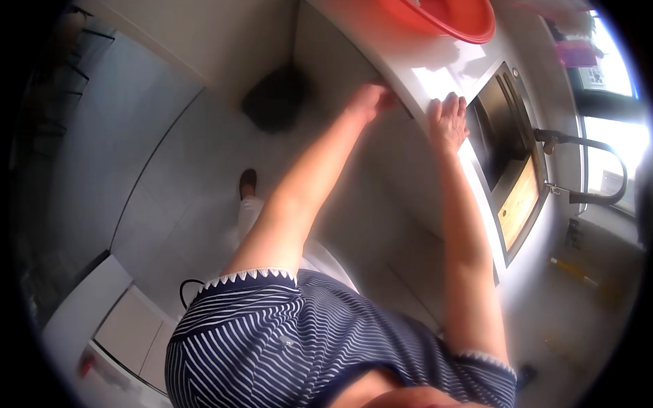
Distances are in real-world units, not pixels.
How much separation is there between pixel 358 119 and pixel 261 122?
0.74 m

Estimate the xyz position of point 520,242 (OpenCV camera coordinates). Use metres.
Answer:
(0.749, 0.161, 0.548)

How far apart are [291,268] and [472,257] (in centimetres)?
23.8

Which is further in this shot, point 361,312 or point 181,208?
point 181,208

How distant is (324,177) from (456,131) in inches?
10.86

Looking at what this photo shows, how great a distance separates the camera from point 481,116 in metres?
0.58

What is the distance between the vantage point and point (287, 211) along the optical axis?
0.26 metres

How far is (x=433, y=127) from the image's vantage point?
1.151 ft

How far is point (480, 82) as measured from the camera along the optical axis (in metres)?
0.35

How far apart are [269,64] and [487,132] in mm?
887

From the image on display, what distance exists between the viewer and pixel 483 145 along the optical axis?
0.61m

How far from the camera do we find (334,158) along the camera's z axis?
32.7 cm

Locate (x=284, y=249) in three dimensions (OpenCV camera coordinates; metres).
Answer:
(-0.044, 0.048, 0.219)

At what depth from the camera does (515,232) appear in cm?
55.1

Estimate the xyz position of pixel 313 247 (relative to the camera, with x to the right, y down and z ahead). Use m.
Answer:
(-0.051, 0.165, 0.779)

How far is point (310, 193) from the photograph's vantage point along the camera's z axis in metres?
0.30

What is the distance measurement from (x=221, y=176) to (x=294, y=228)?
100.4 centimetres

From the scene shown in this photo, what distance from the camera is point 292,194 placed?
0.28m

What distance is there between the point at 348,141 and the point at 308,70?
0.49 meters
